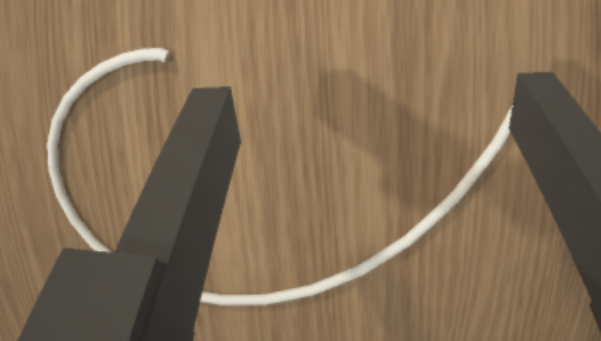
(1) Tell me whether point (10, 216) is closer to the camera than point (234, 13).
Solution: nope
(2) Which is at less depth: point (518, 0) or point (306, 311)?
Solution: point (518, 0)
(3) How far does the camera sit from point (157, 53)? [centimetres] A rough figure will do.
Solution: 21 cm
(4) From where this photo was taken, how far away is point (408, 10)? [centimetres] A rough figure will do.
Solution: 21 cm
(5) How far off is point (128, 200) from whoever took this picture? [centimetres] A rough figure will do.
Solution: 25 cm
